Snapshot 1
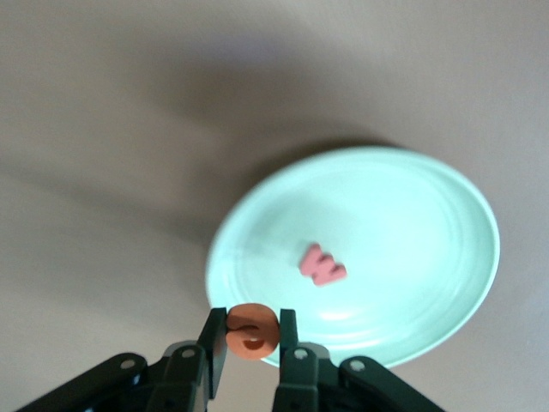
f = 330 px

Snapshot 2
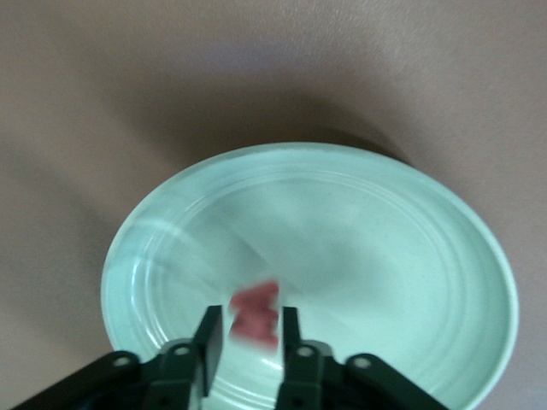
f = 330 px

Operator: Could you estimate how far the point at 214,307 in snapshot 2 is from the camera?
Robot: As far as I can tell, the point at 214,307 in snapshot 2 is 15.7 centimetres from the camera.
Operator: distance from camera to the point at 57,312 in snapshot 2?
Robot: The point at 57,312 in snapshot 2 appears at a camera distance of 20.5 centimetres.
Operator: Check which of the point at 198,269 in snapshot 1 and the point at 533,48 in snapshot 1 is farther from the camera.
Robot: Looking at the point at 198,269 in snapshot 1 and the point at 533,48 in snapshot 1, the one further back is the point at 198,269 in snapshot 1.
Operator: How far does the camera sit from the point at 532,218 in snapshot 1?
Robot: The point at 532,218 in snapshot 1 has a depth from the camera of 24.0 centimetres.
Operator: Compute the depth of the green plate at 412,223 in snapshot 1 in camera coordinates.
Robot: From the lens, the green plate at 412,223 in snapshot 1 is about 23.3 centimetres away.
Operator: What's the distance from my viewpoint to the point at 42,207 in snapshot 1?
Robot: Measured from the camera, the point at 42,207 in snapshot 1 is 22.1 centimetres away.
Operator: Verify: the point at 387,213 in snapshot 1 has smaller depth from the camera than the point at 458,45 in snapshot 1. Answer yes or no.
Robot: No.
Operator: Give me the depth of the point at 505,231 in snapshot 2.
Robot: Seen from the camera, the point at 505,231 in snapshot 2 lies at a depth of 15.7 centimetres.
